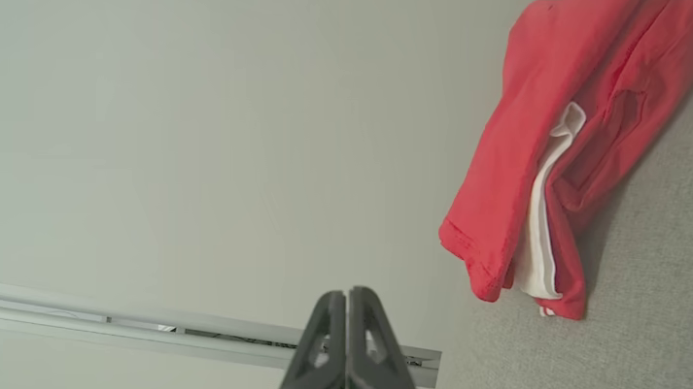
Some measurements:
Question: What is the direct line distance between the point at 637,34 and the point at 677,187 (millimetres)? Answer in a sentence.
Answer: I'd say 90 millimeters.

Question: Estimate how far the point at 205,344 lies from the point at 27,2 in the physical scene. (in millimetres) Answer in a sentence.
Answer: It comes to 639 millimeters.

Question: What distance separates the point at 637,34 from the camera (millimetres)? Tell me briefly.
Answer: Estimated at 280 millimeters.

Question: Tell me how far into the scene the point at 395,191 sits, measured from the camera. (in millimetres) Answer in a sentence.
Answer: I'd estimate 859 millimeters.

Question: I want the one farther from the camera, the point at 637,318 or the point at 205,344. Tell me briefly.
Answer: Probably the point at 205,344.

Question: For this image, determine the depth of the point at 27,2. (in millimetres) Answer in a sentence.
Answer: That's 818 millimeters.

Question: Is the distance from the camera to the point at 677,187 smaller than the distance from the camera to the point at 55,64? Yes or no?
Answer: Yes.

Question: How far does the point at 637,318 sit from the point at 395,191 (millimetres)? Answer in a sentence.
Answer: They're about 613 millimeters apart.

